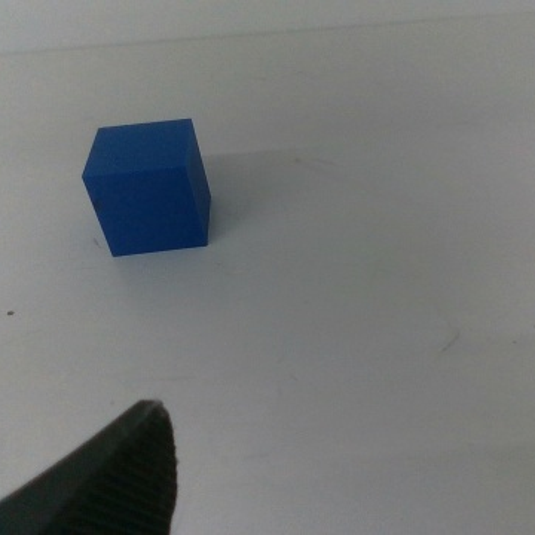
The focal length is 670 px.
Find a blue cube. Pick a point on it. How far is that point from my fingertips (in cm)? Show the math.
Where the fingertips would meet: at (381, 445), depth ≈ 11.9 cm
Blue cube: at (147, 187), depth ≈ 34.1 cm
Ahead = object depth - fingertip depth = 34.1 - 11.9 = 22.2 cm
Right of the fingertips ≈ -10.6 cm
Down from the fingertips ≈ -7.1 cm
Straight-line distance = √(ahead² + right² + down²) = √(22.2² + (-10.6)² + (-7.1)²) = 25.6 cm
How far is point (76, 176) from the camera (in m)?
0.432
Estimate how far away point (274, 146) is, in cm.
44.7
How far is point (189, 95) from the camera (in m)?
0.514
